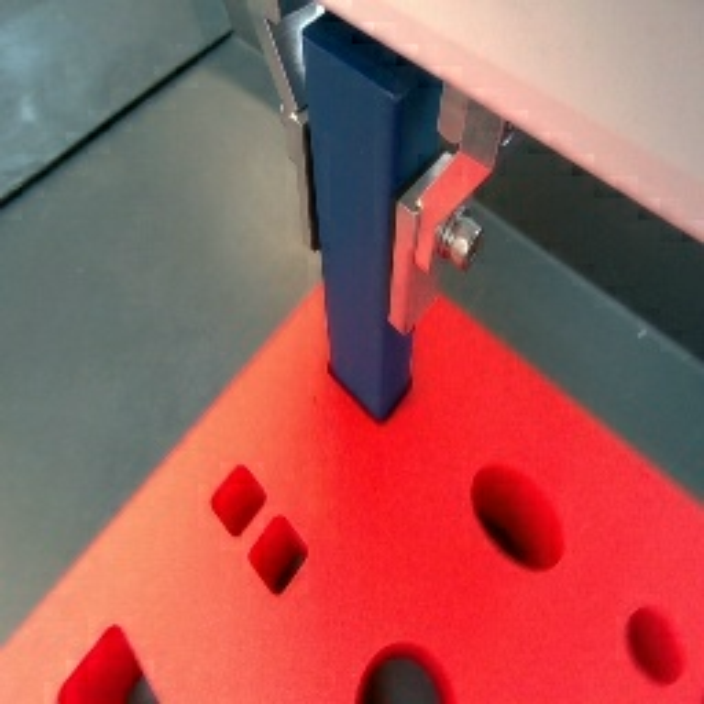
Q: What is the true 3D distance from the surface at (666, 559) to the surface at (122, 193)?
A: 376mm.
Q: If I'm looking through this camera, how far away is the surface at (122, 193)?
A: 336mm.
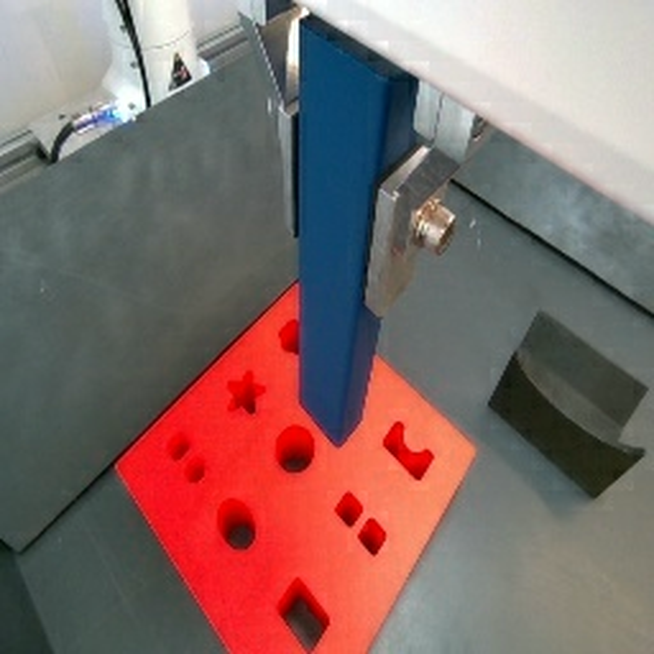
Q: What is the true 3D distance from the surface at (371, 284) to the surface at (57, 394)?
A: 353mm.
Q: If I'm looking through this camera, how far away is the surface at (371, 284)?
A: 137mm.
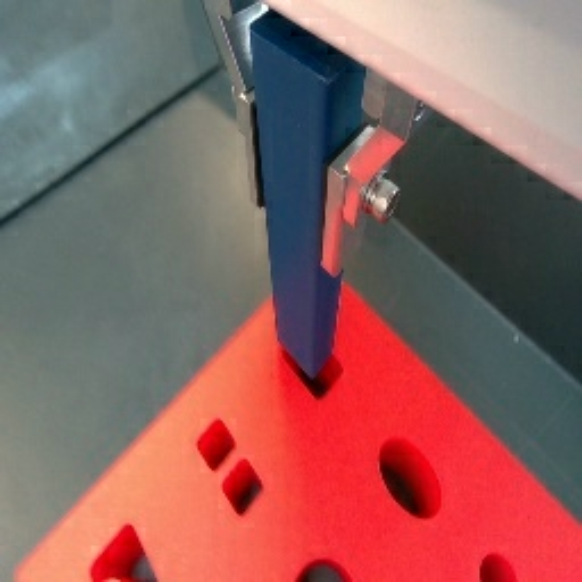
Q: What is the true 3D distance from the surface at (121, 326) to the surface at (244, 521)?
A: 178mm.
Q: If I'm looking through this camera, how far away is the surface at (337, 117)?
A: 106mm.
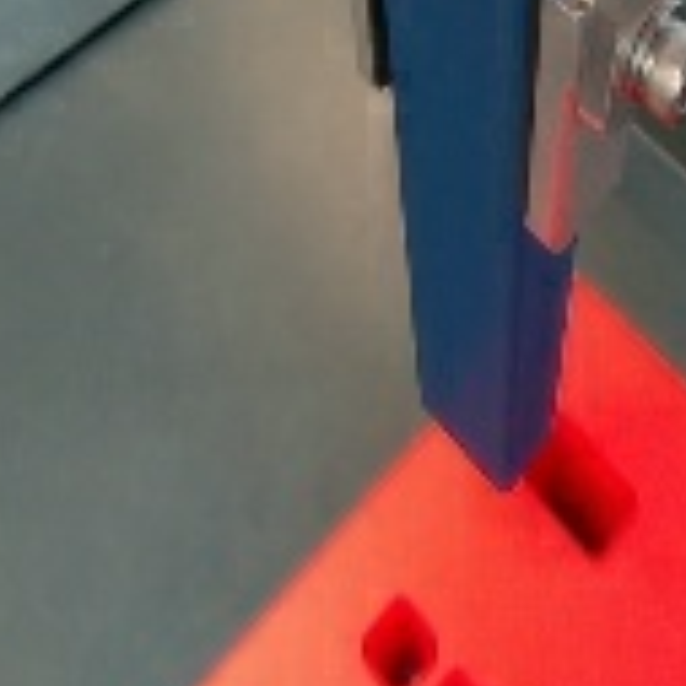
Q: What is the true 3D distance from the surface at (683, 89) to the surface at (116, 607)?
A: 278mm.
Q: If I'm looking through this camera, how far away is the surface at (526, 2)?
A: 113mm.
